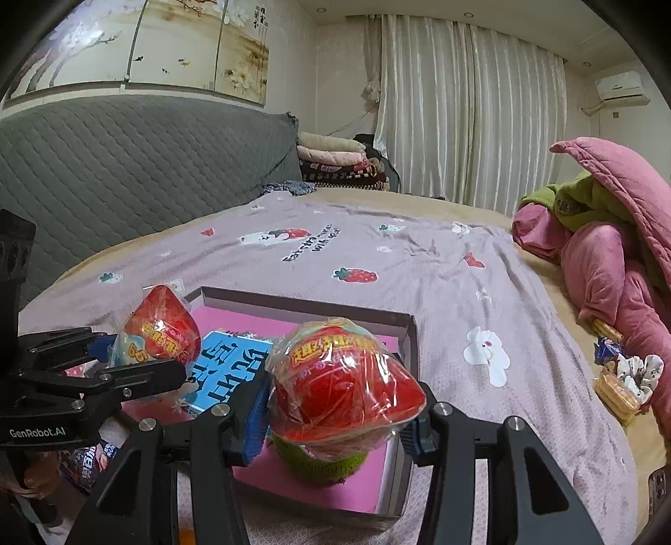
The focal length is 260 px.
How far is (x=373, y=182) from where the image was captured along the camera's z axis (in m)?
1.814

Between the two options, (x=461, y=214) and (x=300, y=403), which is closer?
(x=300, y=403)

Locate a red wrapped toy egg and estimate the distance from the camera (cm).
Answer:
(340,386), 7.1 cm

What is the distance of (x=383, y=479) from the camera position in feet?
0.452

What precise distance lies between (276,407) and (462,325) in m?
0.305

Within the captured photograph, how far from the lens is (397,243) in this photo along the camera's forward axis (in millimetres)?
603

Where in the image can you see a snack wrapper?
(90, 457)

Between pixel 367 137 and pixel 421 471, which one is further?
pixel 367 137

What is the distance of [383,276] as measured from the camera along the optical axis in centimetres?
45.9

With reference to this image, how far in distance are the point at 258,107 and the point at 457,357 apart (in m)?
1.989

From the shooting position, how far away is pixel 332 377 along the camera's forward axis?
7.3cm

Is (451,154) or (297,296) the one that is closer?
(297,296)

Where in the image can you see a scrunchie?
(625, 377)

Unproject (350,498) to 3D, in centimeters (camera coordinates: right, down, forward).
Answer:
(1.1, 13.2, 12.6)

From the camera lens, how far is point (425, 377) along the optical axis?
240mm

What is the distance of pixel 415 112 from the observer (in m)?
2.047

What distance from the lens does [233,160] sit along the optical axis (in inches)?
42.89

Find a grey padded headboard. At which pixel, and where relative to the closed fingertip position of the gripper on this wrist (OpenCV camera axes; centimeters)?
(126,176), offset (-68.5, -42.3, 44.9)

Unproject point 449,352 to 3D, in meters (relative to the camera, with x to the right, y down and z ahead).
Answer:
(0.134, 0.068, 0.270)

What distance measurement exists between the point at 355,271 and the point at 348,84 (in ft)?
9.065

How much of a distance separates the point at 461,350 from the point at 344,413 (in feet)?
0.828
